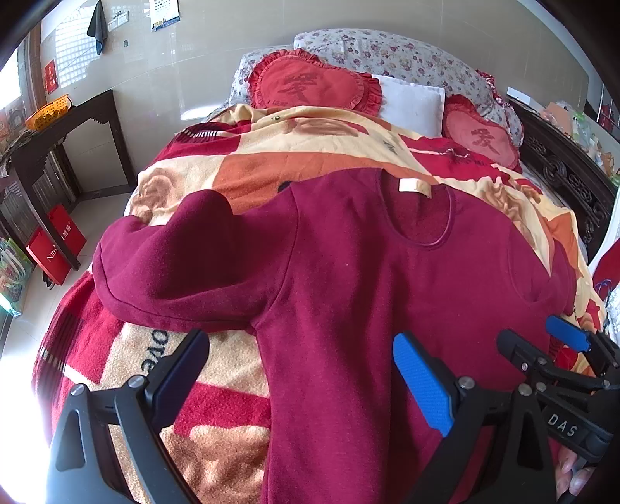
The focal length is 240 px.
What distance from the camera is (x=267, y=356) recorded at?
17.8 cm

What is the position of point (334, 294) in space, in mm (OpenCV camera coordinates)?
(29, 24, 196)

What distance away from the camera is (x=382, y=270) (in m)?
0.23

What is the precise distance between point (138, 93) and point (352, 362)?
1.67 meters

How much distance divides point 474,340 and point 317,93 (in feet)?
2.38

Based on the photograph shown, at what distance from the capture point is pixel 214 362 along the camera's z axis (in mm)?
184

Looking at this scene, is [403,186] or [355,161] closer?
[403,186]

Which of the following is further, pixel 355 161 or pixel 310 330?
pixel 355 161

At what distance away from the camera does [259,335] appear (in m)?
0.19

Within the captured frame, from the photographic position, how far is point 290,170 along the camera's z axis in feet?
0.98

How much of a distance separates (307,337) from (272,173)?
8.60 inches

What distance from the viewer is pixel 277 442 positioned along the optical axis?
13.7 centimetres

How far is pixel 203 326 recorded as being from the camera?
175mm

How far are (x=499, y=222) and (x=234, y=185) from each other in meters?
0.37

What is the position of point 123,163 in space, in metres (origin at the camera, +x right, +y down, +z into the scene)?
(-1.252, -0.724, 1.221)

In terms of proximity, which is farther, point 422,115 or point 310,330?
point 422,115

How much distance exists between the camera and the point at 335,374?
0.499 feet
